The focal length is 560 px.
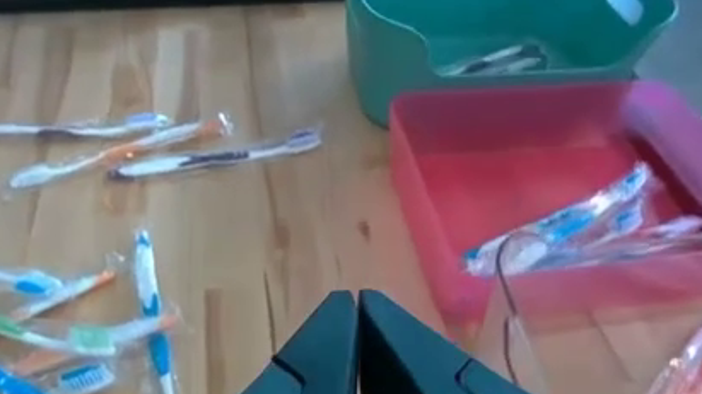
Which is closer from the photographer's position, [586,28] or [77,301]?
[77,301]

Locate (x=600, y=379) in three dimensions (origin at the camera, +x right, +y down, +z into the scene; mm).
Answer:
(163, 120, 369)

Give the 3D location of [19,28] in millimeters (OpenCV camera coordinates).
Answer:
(-369, -188, 602)

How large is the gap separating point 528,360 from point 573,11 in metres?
0.399

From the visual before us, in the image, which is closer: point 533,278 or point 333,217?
point 533,278

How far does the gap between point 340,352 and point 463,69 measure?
0.548 metres

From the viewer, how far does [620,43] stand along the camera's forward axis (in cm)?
54.8

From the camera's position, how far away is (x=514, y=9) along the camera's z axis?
62.7cm

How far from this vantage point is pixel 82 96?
1.727 feet

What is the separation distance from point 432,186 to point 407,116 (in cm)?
6.3

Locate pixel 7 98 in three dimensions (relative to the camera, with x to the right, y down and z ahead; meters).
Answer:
(-0.330, -0.095, 0.516)

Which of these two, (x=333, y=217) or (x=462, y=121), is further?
(x=462, y=121)

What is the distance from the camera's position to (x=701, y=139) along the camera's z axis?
1.551 ft

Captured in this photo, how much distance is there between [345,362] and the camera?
2.90 inches

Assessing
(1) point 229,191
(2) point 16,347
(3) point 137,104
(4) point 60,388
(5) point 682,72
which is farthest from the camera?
(5) point 682,72

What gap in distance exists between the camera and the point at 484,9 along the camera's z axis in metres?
0.624

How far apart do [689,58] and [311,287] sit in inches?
97.04

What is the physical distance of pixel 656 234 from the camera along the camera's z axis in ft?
1.466

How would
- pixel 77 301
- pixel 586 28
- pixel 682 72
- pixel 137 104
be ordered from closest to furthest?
pixel 77 301 → pixel 137 104 → pixel 586 28 → pixel 682 72

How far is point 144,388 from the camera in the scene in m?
0.329

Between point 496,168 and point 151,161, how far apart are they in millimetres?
301

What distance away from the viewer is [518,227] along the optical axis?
1.490 feet

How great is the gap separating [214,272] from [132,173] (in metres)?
0.127
